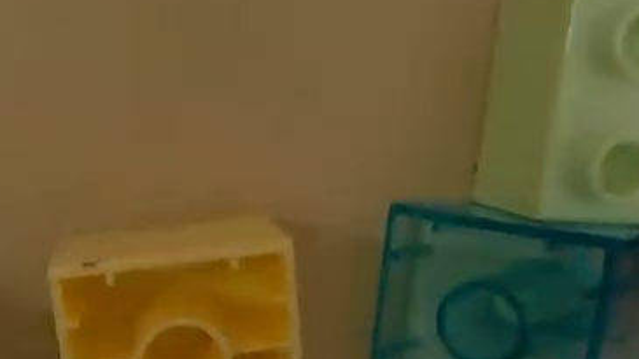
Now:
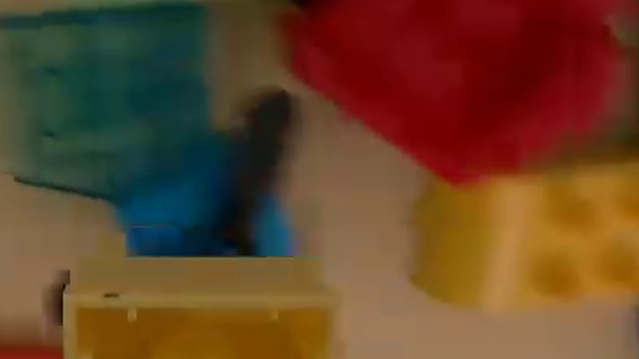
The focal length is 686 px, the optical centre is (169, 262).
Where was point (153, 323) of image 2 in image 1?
moved
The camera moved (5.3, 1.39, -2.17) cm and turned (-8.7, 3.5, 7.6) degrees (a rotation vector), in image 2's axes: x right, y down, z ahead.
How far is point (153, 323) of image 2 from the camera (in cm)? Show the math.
Same point in image 1: it moved, so can't triangulate
Depth by eye ≈ 8.1 cm
